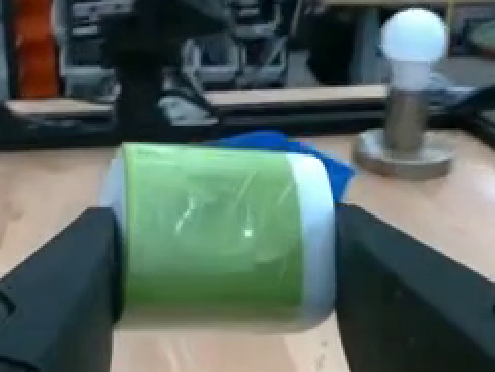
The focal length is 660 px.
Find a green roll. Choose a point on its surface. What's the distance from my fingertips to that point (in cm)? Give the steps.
Where the fingertips would meet: at (221, 233), depth ≈ 10.9 cm
Green roll: at (224, 210), depth ≈ 9.5 cm
Ahead = object depth − fingertip depth = 9.5 − 10.9 = -1.4 cm
Right of the fingertips ≈ -0.1 cm
Down from the fingertips ≈ -0.6 cm
Straight-line distance = √(ahead² + right² + down²) = √((-1.4)² + (-0.1)² + (-0.6)²) = 1.5 cm
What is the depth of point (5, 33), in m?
2.58
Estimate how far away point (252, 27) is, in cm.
223.6
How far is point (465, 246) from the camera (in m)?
0.50
